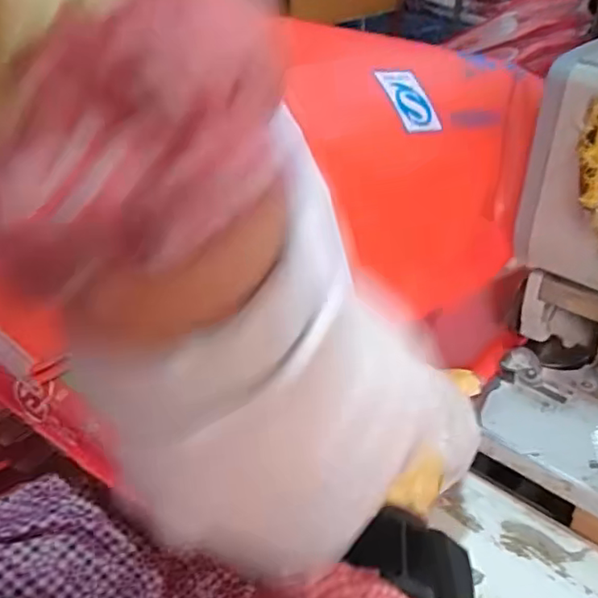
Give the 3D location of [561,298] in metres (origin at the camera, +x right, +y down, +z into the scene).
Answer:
(0.170, 0.000, 0.357)

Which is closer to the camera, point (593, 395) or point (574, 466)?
point (574, 466)

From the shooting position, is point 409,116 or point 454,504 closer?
point 409,116

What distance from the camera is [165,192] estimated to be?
0.090 meters

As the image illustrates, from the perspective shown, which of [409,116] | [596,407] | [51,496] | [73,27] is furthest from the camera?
[51,496]

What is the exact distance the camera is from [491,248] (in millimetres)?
350

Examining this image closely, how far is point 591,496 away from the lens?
12.12 inches

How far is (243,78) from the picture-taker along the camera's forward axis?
0.098m

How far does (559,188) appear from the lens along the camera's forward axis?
1.044 feet

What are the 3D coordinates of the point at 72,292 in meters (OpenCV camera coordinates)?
(-0.035, 0.000, 0.096)

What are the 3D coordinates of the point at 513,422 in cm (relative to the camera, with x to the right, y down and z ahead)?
(14.2, 8.2, 35.6)

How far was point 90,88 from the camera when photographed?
0.084 m

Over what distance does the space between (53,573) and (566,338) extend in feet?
1.417

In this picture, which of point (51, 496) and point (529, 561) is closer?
point (529, 561)

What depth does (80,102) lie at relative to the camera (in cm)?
8.4

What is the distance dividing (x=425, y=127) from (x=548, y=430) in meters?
0.200

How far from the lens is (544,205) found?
328 mm

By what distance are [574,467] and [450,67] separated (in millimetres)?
251

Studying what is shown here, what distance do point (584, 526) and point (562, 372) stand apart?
10.8 centimetres

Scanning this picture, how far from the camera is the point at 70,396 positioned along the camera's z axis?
0.446 metres

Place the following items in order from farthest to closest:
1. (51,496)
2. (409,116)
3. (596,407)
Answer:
(51,496)
(596,407)
(409,116)

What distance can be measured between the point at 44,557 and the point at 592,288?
44.5 centimetres

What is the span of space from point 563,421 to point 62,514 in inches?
15.34
